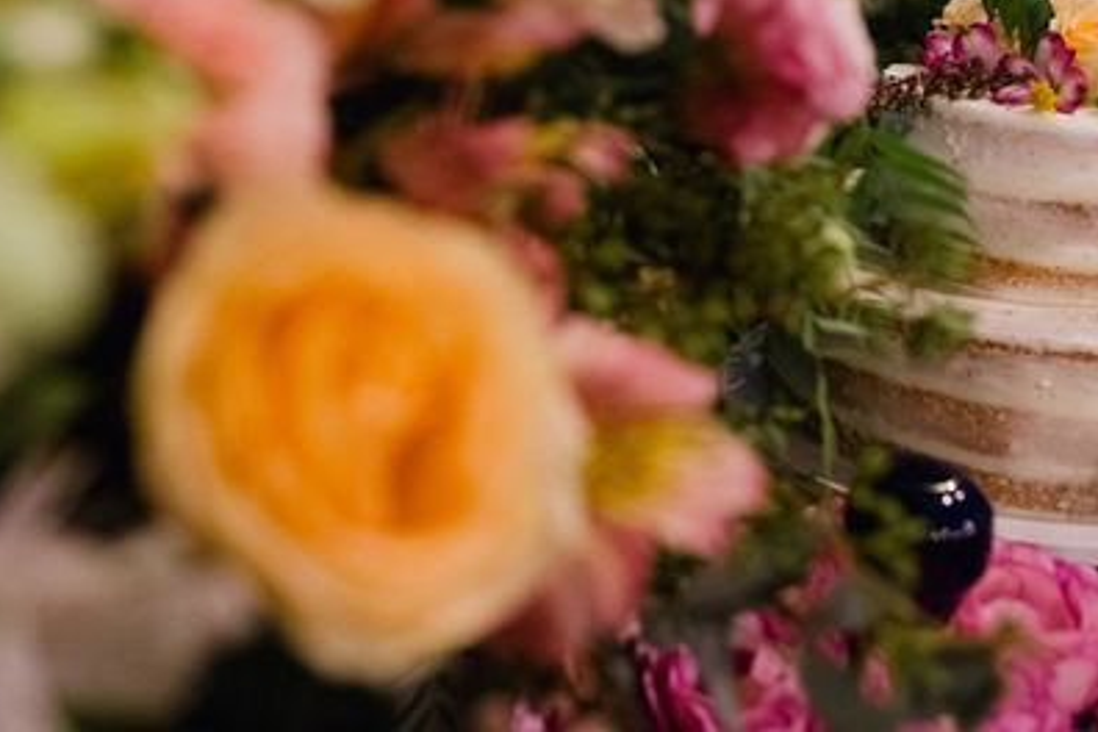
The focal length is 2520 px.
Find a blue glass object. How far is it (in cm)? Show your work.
Location: (944, 525)
Opposite edges: (905, 450), (960, 600)
Size in the image = √((960 − 905)² + (600 − 450)²) = 160 px
Actual size ≈ 6.0 cm
Distance from the camera = focal length × actual size / size in the image = 2520 × 6.0 / 160 = 94.5 cm
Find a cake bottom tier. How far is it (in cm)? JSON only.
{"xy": [1060, 406], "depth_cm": 124.8}
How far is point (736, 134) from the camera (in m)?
0.77
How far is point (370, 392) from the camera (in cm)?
65.0
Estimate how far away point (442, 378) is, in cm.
65.3
